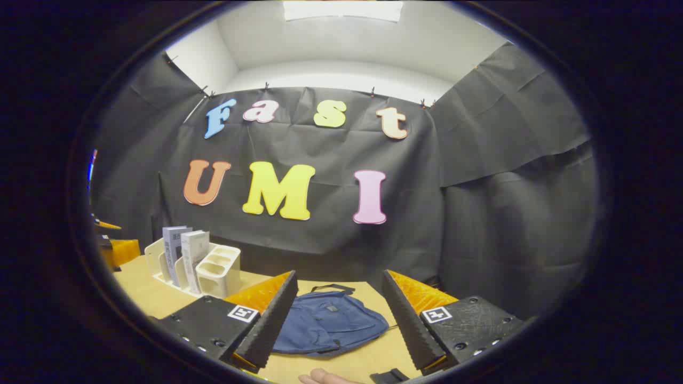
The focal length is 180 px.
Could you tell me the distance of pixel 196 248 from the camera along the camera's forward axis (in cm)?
42.1

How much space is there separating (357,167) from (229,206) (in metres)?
0.705

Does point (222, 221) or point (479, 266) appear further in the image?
point (222, 221)

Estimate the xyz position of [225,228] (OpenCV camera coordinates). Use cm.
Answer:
(-57.2, 11.9, 75.6)

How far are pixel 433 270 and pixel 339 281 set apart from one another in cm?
49.2

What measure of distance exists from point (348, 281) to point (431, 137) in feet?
3.397

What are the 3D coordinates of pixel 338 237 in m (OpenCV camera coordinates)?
(-0.002, 0.157, 0.798)

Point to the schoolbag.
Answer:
[331,320]

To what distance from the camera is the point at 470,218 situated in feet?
2.037

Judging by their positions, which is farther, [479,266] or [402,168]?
[402,168]

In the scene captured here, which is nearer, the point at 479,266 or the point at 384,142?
the point at 479,266

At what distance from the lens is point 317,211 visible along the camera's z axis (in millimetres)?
825

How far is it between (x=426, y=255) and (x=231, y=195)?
1.063m

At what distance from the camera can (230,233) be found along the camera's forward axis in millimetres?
753

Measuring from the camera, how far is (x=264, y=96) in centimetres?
89.8

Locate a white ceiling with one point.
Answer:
[341, 48]

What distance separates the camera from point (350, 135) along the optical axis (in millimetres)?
913

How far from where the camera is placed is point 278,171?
0.843 m

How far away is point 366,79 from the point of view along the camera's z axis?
39.20 inches
